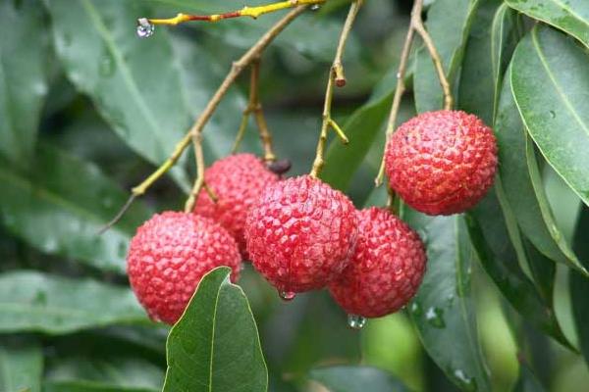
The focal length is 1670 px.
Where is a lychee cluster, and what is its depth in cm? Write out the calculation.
Pixel: (316, 222)
Endpoints: (131, 275), (493, 175)
Span in pixels = sqrt((493 - 131)^2 + (275 - 175)^2) = 376 px
Real span: about 11.1 cm
Distance from the camera = focal length * real span / span in pixels = 1670 * 11.1 / 376 = 49.3 cm
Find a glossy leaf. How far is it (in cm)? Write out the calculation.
Pixel: (526, 182)
Endpoints: (505, 80), (556, 261)
Span in pixels = sqrt((556 - 505)^2 + (261 - 80)^2) = 188 px
Real span: about 5.5 cm
Distance from the camera = focal length * real span / span in pixels = 1670 * 5.5 / 188 = 48.9 cm
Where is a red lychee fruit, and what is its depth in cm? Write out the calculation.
Pixel: (300, 234)
Endpoints: (279, 291), (321, 181)
Span in pixels = sqrt((321 - 279)^2 + (291 - 181)^2) = 118 px
Real span: about 3.4 cm
Distance from the camera = focal length * real span / span in pixels = 1670 * 3.4 / 118 = 48.1 cm
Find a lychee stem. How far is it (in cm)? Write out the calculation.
Pixel: (212, 105)
Endpoints: (102, 230), (302, 5)
Span in pixels = sqrt((302 - 102)^2 + (230 - 5)^2) = 301 px
Real span: about 9.8 cm
Distance from the camera = focal length * real span / span in pixels = 1670 * 9.8 / 301 = 54.4 cm
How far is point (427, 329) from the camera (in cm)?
53.4
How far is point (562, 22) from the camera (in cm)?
48.1
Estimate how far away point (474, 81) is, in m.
0.523
